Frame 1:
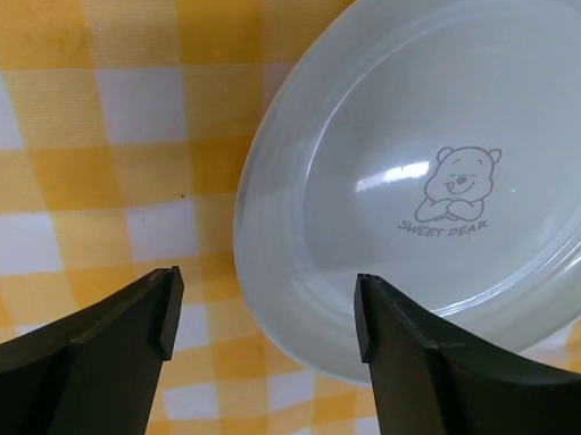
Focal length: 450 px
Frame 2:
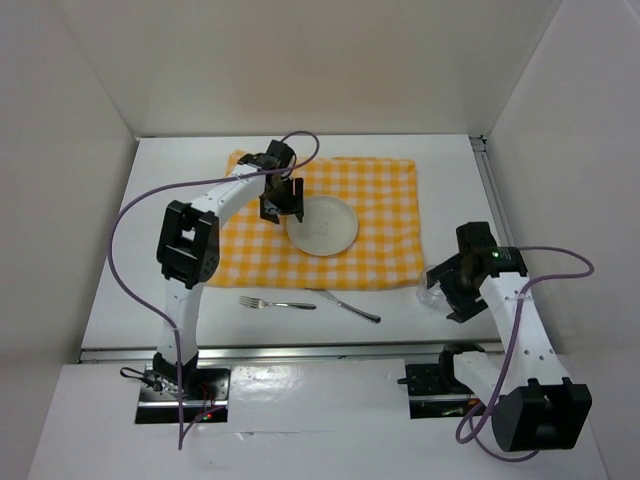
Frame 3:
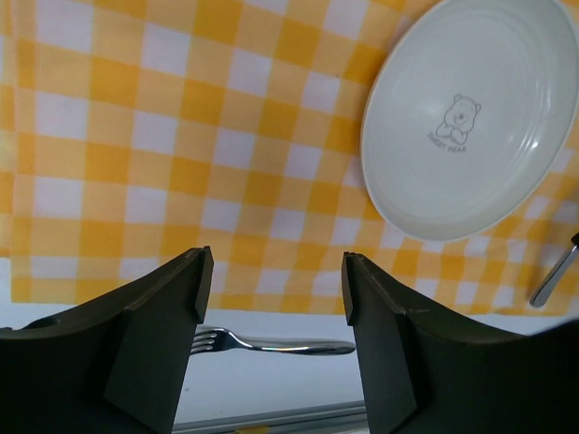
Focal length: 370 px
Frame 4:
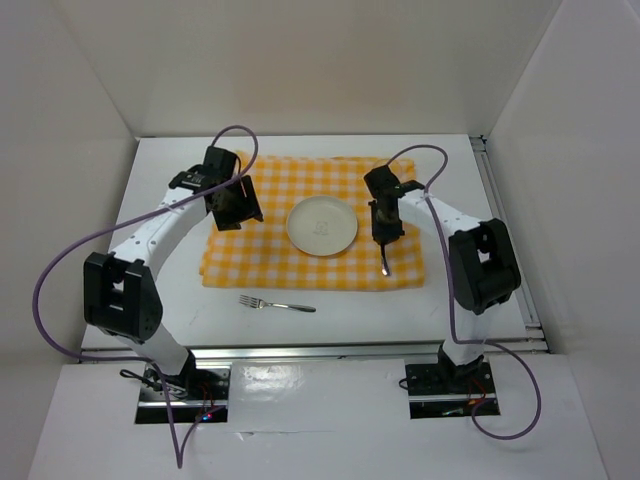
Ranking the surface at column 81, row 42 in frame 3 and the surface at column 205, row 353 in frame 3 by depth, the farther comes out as the surface at column 205, row 353 in frame 3.
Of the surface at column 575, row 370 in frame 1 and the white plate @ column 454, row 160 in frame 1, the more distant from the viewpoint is the surface at column 575, row 370 in frame 1.
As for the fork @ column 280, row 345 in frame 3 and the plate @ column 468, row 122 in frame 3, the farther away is the fork.
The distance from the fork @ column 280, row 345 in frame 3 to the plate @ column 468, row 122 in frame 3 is 259 millimetres.
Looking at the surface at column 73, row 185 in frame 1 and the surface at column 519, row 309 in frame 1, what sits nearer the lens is the surface at column 73, row 185 in frame 1.
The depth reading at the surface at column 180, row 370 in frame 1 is 210 millimetres.
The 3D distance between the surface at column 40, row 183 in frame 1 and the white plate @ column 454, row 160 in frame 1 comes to 156 millimetres.
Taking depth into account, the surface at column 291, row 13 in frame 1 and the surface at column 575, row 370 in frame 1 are 265 millimetres apart.
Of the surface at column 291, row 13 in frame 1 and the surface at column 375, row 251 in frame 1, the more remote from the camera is the surface at column 375, row 251 in frame 1.
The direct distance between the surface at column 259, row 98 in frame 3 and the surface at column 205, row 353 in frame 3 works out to 227 millimetres.
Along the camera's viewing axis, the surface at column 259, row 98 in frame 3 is 245 millimetres out.
